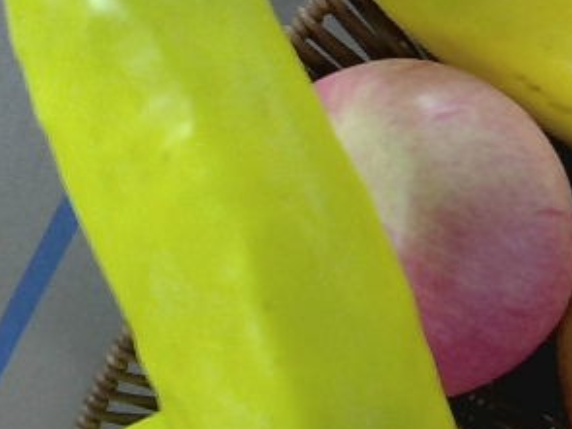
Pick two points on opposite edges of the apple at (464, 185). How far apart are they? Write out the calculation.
Real size ≈ 6.7 cm
Endpoints: (410, 58), (534, 349)
Apparent size = sqrt((534 - 410)^2 + (349 - 58)^2) = 316 px
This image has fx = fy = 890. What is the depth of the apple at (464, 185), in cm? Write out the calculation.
Distance = focal length * real size / apparent size = 890 * 6.7 / 316 = 18.9 cm
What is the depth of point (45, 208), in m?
0.294
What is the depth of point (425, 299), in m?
0.174
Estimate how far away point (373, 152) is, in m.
0.181
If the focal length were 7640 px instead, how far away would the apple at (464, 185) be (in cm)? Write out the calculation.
Distance = focal length * real size / apparent size = 7640 * 6.7 / 316 = 162.0 cm
